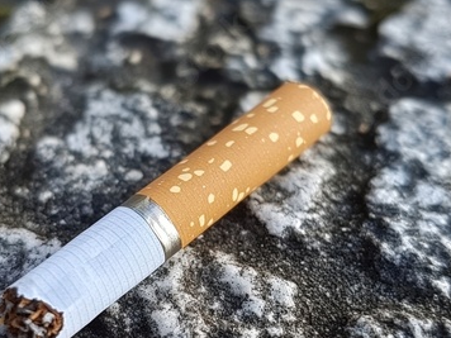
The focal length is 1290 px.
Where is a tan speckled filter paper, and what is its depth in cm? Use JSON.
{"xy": [241, 158], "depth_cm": 15.8}
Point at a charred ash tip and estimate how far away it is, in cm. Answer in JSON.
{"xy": [29, 319], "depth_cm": 14.1}
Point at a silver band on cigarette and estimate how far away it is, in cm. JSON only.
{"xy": [156, 223], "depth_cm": 14.9}
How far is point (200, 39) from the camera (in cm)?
19.2
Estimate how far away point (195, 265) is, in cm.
15.7
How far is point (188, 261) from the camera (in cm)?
15.7
